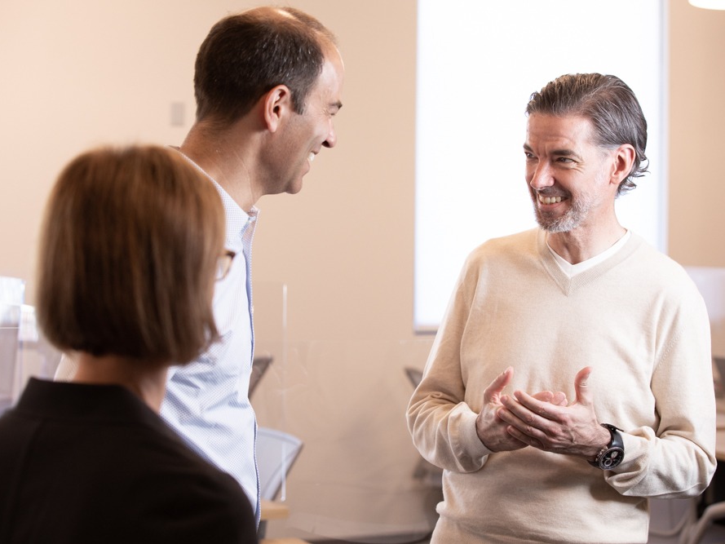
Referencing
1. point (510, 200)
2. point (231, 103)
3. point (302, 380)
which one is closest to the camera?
point (231, 103)

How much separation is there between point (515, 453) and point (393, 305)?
3132 mm

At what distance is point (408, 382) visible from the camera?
3.44 meters

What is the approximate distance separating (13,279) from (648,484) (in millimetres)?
3007

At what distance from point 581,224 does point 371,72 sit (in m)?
3.17

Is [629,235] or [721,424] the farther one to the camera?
[721,424]

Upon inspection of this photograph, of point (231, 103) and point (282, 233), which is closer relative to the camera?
point (231, 103)

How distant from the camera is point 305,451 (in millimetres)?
3190

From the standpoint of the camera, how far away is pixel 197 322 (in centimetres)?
78

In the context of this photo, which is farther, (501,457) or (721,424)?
(721,424)

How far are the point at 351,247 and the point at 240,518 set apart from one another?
4.04m

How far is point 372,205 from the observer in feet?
15.7

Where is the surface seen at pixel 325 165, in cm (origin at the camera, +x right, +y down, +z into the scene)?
(-20, -59, 471)

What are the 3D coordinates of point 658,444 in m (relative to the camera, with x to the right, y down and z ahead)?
(0.57, 0.33, 1.62)

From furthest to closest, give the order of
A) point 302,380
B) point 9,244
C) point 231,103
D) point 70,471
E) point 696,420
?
1. point 9,244
2. point 302,380
3. point 696,420
4. point 231,103
5. point 70,471

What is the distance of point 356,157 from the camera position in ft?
15.7

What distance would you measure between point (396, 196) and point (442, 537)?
325cm

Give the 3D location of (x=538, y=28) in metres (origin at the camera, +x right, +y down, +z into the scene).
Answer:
(1.10, -1.52, 5.25)

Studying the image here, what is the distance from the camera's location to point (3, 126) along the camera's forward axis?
4165mm

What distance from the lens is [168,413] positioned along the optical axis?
46.7 inches

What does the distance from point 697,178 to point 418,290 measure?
2.14 metres

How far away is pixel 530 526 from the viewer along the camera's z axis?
1.63 m

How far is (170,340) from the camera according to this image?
2.49ft
